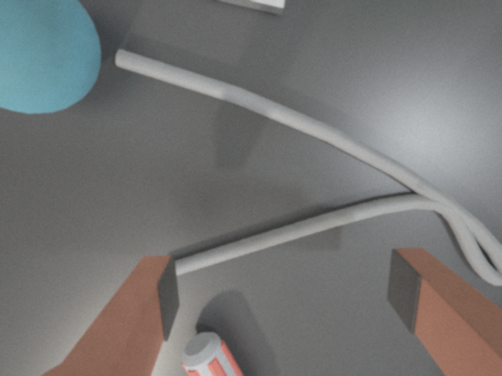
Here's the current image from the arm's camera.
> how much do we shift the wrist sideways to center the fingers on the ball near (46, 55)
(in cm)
Left 6.7 centimetres.
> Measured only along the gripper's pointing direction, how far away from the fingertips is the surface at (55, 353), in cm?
3.4 centimetres.
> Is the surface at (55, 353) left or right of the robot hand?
Left.
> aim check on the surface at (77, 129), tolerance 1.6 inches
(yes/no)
No.
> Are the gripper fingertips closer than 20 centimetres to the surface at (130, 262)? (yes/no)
Yes.
